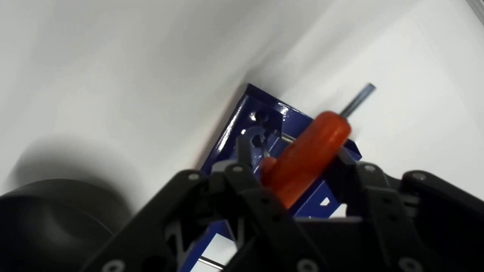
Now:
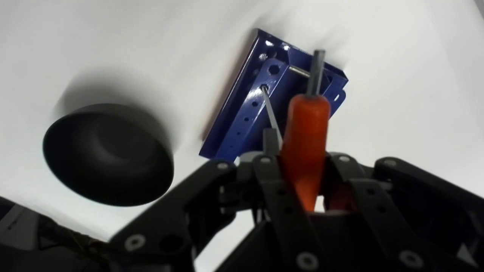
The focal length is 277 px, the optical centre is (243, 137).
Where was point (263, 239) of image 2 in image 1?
on the gripper
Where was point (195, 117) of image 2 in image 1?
hidden
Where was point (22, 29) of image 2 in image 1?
out of view
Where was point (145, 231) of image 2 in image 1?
on the gripper
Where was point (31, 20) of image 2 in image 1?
out of view
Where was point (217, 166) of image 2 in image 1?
on the gripper
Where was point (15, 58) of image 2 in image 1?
out of view
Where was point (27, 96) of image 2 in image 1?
out of view
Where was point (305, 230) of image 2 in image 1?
on the gripper
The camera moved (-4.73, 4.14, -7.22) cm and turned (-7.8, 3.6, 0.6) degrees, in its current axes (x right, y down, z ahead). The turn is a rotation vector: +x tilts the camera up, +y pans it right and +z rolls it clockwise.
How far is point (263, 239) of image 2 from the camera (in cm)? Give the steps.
Same point in image 1: it moves with the camera, so can't triangulate
Estimated depth ≈ 8.4 cm
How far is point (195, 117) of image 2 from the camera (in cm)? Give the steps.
Same point in image 1: hidden, so can't triangulate
Estimated depth ≈ 42.8 cm
